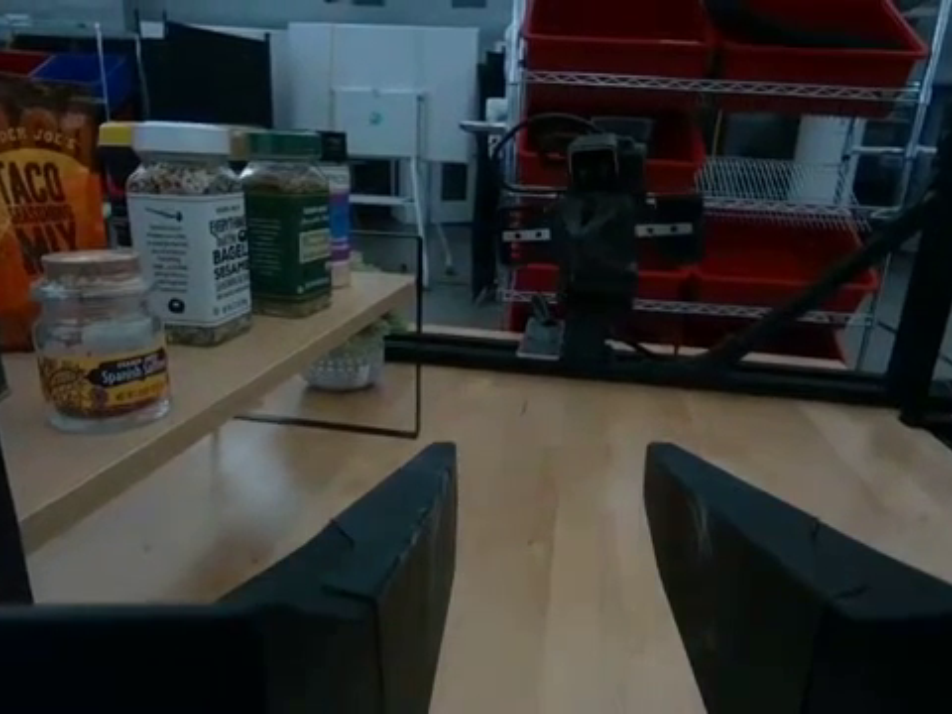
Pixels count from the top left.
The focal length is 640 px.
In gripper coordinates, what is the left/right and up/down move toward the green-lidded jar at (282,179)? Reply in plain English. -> It's 0.130 m to the left and 0.030 m up.
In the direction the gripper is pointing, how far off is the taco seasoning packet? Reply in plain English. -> Around 0.201 m forward.
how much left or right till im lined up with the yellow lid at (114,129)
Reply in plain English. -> Probably 0.223 m to the left.
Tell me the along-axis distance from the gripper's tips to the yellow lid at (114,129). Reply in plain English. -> About 0.275 m, forward only.
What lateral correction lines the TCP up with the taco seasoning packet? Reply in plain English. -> That's 0.227 m to the left.
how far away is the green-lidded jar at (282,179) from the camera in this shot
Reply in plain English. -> Looks like 0.351 m.
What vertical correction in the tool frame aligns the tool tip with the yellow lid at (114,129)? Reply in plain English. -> It's 0.057 m up.
